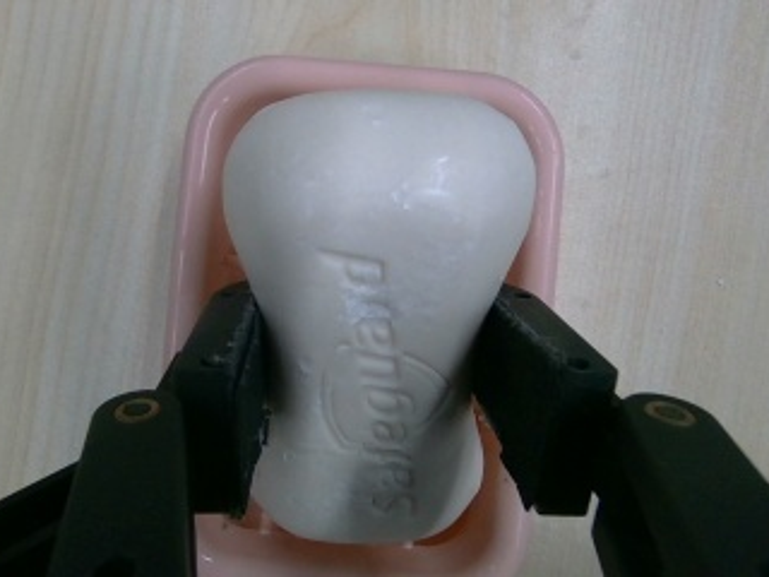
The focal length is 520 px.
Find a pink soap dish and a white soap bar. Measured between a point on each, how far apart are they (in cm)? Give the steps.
Pink soap dish: pixel (243, 546), depth ≈ 12.3 cm
White soap bar: pixel (378, 186), depth ≈ 7.5 cm
Gap across the image ≈ 8.0 cm
Depth gap = 12.3 − 7.5 = 4.8 cm
Distance = √(gap across the image² + depth gap²) = √(8.0² + 4.8²) = 9.3 cm
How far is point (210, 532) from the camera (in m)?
0.124
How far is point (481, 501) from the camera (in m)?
0.120
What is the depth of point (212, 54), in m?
0.152
